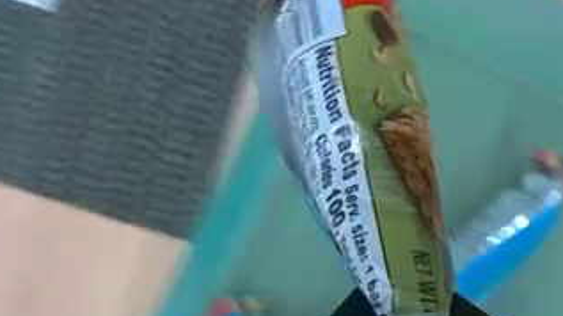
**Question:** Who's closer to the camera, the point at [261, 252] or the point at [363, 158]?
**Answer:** the point at [363, 158]

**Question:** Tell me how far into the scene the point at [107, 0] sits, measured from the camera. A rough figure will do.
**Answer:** 27 centimetres

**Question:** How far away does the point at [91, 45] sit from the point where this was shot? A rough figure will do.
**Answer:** 27 centimetres

